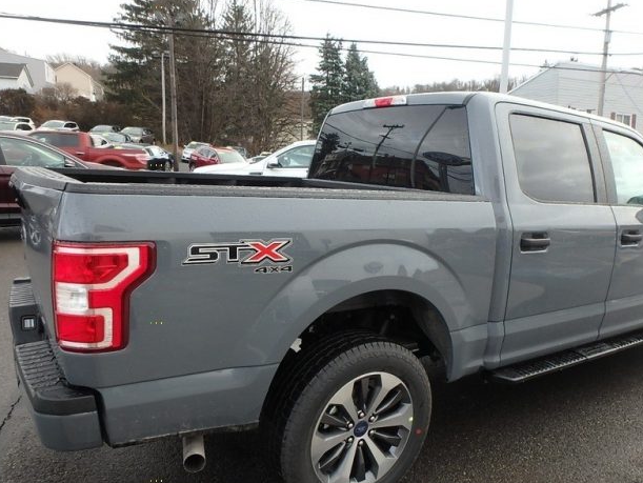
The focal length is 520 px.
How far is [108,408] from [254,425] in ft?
1.81

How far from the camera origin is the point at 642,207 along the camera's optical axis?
3.52 meters

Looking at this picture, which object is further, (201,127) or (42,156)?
(201,127)

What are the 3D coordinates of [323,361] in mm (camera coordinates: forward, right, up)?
(2217, 11, -515)

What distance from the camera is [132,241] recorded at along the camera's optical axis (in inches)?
69.7

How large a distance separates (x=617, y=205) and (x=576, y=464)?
169cm

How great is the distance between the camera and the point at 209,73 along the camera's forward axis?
45.0 m

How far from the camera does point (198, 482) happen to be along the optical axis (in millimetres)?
2630

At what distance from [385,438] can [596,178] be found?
2187mm

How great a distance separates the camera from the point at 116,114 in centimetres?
5231

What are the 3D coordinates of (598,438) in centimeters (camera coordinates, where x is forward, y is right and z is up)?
(305, 171, -122)

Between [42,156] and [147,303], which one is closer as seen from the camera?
[147,303]

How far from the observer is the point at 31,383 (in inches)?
76.3

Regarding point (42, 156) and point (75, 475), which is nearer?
point (75, 475)

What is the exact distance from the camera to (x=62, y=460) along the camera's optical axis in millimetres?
2832

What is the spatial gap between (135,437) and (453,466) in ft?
5.65

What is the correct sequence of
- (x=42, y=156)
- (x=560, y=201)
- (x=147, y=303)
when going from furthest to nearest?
(x=42, y=156)
(x=560, y=201)
(x=147, y=303)

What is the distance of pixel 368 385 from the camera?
2.35m

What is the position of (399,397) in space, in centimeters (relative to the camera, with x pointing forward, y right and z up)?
(242, 37, -74)

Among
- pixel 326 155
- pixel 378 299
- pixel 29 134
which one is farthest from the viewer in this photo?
pixel 29 134

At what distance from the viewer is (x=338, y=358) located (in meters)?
2.22

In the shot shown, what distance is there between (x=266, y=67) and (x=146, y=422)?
43.1 meters

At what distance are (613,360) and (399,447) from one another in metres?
3.00
